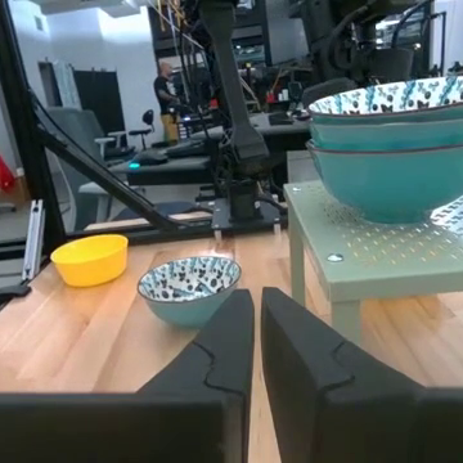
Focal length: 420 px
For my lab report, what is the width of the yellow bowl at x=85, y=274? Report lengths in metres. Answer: approximately 0.10 m
